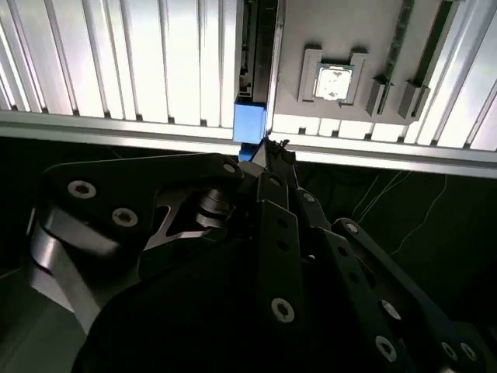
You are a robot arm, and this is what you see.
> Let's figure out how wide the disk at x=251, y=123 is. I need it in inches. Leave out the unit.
0.8
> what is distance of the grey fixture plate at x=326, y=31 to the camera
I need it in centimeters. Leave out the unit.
30.0
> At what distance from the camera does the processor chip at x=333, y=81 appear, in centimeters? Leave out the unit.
31.5
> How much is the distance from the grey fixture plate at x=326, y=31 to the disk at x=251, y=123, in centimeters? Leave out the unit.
16.7
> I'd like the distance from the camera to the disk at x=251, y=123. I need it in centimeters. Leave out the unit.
20.0
